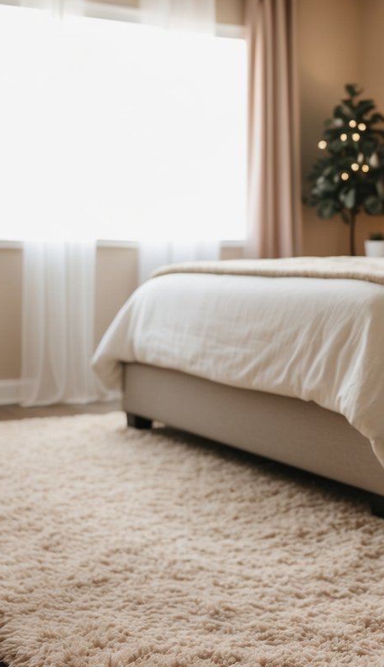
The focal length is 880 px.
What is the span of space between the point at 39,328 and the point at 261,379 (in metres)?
2.10

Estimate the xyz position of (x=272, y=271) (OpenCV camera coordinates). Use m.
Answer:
(0.31, -0.24, 3.37)

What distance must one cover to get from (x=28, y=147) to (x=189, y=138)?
1.02 meters

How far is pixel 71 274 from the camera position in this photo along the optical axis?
195 inches

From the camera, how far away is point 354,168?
18.5ft

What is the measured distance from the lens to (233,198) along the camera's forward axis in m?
5.73

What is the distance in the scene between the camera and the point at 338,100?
619cm

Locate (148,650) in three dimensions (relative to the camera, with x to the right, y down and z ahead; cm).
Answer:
(-9, 64, 181)

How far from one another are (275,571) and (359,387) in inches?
24.5

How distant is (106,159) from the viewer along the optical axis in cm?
509

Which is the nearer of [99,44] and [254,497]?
[254,497]

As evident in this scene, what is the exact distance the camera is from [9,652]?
1.85m

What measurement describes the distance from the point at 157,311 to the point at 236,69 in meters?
2.48

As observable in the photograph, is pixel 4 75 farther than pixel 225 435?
Yes

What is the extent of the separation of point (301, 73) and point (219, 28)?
75 centimetres

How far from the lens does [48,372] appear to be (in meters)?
4.90

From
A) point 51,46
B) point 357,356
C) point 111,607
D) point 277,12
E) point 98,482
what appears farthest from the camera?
point 277,12

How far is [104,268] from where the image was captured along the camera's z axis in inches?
206

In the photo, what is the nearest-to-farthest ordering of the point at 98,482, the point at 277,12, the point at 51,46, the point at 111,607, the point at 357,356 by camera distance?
1. the point at 111,607
2. the point at 357,356
3. the point at 98,482
4. the point at 51,46
5. the point at 277,12

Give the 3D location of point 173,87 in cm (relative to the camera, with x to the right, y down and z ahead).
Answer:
(-11, -147, 524)

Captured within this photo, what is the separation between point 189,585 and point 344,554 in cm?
47

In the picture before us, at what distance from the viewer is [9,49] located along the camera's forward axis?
4800 mm

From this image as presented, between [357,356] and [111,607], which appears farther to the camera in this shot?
[357,356]
